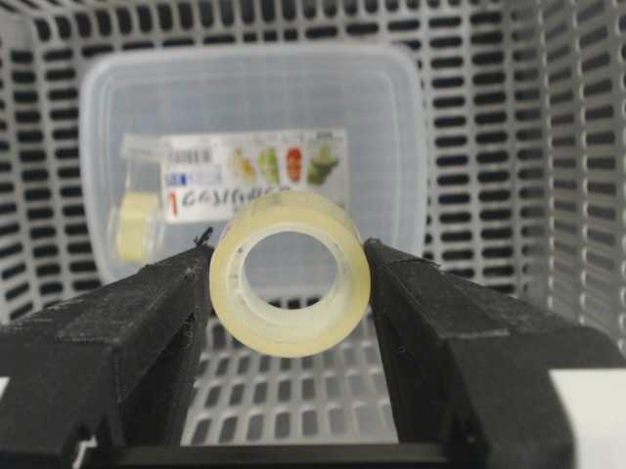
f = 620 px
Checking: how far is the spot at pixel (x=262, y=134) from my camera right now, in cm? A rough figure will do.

38 cm

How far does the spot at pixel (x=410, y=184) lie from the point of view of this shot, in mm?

381 mm

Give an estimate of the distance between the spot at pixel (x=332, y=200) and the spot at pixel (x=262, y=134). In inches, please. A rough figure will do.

2 in

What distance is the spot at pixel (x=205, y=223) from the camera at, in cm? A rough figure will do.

38 cm

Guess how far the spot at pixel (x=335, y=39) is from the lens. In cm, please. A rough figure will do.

44 cm

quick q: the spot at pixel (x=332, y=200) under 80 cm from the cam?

Yes

